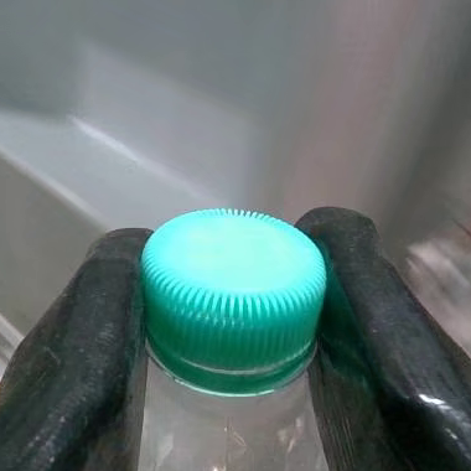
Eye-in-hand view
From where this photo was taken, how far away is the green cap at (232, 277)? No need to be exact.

About 7 centimeters.

